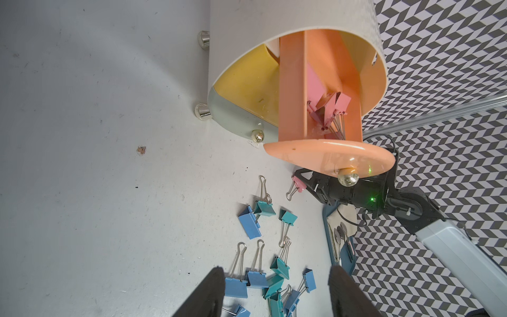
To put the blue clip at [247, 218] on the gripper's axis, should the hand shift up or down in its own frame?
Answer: Down
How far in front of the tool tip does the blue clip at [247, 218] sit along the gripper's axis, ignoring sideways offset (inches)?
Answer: Approx. 7.5 inches
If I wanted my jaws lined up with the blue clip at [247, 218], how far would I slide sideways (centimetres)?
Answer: 3.7 centimetres left
